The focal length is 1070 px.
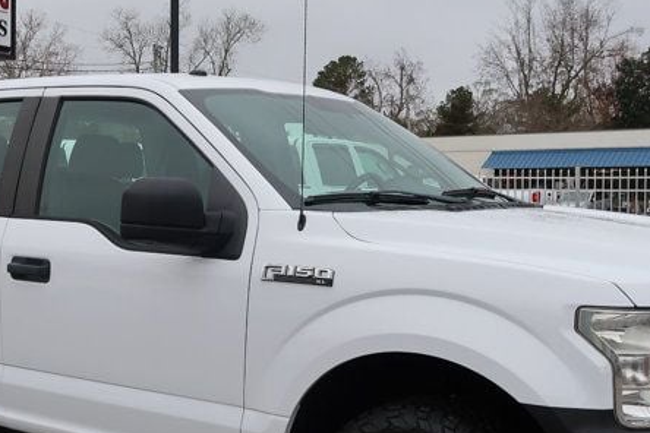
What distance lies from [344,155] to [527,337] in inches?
51.6

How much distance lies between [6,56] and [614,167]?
29664 mm

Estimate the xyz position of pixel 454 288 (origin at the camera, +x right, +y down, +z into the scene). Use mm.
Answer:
(391, 222, 3296)

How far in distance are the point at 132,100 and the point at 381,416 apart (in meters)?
1.68

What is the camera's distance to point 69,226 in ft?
13.9

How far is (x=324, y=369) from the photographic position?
3.49 metres

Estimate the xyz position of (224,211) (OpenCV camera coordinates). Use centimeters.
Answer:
(-35, -2, 376)

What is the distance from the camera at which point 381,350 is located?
3.38 m

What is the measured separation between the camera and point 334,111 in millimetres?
4659

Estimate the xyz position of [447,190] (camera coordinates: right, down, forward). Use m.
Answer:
(0.48, -0.10, 4.39)

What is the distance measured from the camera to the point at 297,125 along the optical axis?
14.1ft

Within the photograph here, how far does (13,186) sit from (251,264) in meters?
1.39

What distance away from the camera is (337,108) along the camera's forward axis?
4.73 meters

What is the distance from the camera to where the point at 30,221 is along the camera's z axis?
4380 mm

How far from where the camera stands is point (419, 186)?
4.31 meters

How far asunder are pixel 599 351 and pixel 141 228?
1529 mm

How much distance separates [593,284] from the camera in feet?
10.2

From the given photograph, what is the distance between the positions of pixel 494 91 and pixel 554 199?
53919mm
